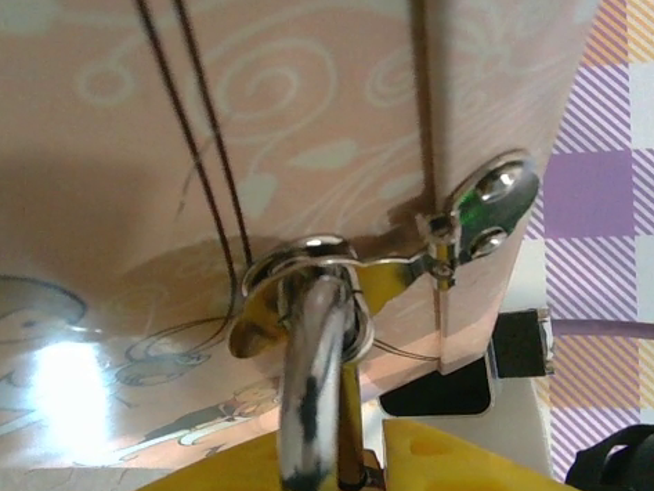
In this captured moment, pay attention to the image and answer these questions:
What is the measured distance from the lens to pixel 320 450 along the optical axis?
5.4 centimetres

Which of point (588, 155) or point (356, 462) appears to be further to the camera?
point (588, 155)

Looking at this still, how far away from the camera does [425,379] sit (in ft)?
0.634

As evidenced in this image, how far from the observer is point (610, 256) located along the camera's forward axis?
546 millimetres

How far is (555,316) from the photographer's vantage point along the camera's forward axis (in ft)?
1.830

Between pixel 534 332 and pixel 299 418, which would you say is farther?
pixel 534 332

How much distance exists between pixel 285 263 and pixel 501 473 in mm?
40

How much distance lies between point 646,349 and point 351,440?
565 mm

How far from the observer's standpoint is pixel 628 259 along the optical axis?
54.3cm

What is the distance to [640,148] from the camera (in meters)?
0.540

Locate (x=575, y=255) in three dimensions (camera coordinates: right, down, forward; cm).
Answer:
(25.8, 1.0, 55.3)

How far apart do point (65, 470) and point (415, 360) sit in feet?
0.496

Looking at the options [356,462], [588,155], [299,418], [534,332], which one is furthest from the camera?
[588,155]

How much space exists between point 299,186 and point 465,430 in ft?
0.511

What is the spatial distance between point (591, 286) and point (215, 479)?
0.559 m

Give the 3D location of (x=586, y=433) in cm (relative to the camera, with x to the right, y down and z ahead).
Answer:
(26.9, 19.5, 55.0)

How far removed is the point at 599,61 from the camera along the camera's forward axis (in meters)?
0.549

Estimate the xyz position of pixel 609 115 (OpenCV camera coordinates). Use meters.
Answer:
(0.290, -0.133, 0.547)

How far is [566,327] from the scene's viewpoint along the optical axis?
556mm

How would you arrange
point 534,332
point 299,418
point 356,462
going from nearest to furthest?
point 299,418 < point 356,462 < point 534,332

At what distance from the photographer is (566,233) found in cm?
55.5

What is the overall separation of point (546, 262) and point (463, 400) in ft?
1.366

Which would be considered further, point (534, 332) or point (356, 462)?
point (534, 332)
